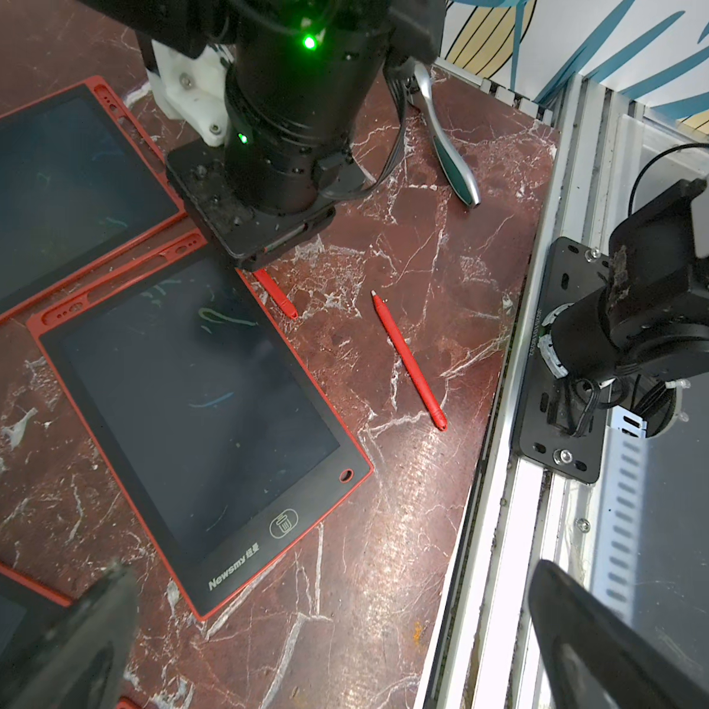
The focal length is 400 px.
The sideways correction needed to align the end effector with the red stylus seen at (378,303) is 39 millimeters right.
Counting only the direction the gripper points, the red stylus seen at (378,303) is ahead of the jaw tips by 247 millimeters.
